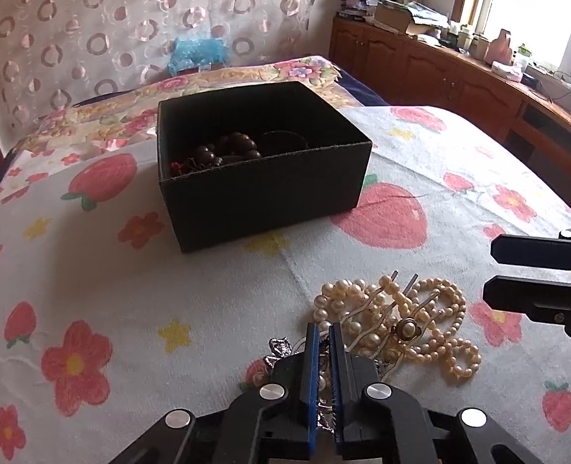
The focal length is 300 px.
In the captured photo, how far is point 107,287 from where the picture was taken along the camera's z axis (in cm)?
16.5

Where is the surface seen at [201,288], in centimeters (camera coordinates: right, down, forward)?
(-4.8, 3.1, 16.7)

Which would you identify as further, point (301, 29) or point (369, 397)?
point (301, 29)

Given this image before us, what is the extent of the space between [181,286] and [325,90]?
1.15m

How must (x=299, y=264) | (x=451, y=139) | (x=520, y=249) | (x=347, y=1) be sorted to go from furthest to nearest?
(x=347, y=1) > (x=451, y=139) > (x=299, y=264) > (x=520, y=249)

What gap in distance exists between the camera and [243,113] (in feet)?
0.83

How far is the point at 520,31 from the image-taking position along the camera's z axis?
3.452 ft

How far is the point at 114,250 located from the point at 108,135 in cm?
91.6

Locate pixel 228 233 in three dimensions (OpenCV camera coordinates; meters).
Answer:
(-0.035, 0.001, 0.186)

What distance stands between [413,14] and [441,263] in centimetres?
169.1

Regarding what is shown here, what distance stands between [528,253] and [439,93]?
1507 millimetres

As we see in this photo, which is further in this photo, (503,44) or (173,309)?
(503,44)

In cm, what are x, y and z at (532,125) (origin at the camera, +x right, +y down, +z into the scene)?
(100.3, -47.9, 89.3)

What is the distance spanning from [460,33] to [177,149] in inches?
73.76

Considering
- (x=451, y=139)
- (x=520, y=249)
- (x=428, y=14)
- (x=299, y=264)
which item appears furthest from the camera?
(x=428, y=14)

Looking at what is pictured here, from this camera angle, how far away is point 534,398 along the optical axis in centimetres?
11.2

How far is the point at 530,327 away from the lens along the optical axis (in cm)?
14.6

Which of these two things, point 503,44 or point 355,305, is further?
point 503,44

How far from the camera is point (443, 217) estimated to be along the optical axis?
0.22 meters

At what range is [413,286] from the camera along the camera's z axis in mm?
168

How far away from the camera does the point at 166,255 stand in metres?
0.18

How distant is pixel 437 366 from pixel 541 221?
0.22 metres

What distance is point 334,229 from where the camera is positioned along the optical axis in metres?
0.20
